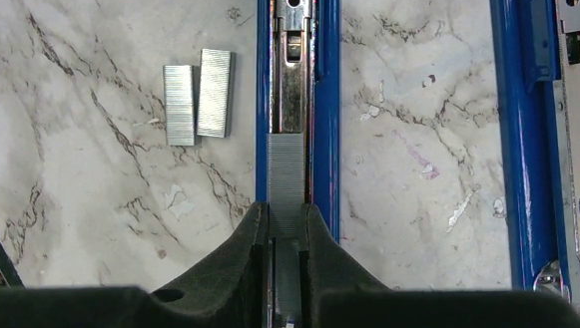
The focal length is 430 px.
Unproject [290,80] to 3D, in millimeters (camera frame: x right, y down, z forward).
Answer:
(0, -29, 152)

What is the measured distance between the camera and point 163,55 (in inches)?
7.19

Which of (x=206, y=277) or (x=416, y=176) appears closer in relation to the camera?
(x=206, y=277)

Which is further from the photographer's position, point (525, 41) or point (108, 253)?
point (108, 253)

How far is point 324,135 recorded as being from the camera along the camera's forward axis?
17.4 centimetres

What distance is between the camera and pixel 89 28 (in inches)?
7.24

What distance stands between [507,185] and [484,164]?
13 mm

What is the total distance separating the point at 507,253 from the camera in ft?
0.595

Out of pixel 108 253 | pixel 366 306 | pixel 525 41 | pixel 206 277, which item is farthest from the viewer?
pixel 108 253

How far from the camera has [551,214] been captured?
16.6 centimetres

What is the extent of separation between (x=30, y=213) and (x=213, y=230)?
0.086 meters

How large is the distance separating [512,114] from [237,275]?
0.434ft

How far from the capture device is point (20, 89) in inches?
7.57

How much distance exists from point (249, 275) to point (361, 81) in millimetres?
112

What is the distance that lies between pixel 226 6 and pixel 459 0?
0.305 ft

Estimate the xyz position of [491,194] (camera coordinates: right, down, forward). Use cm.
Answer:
(8.4, 1.3, 17.8)

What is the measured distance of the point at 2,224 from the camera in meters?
0.205

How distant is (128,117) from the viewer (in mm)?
189

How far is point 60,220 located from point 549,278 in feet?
0.700

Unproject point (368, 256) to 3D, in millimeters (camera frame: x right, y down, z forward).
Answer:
(34, 40, 188)

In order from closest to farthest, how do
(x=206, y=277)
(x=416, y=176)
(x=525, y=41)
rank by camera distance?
1. (x=206, y=277)
2. (x=525, y=41)
3. (x=416, y=176)

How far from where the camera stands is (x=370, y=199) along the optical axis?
7.22 inches
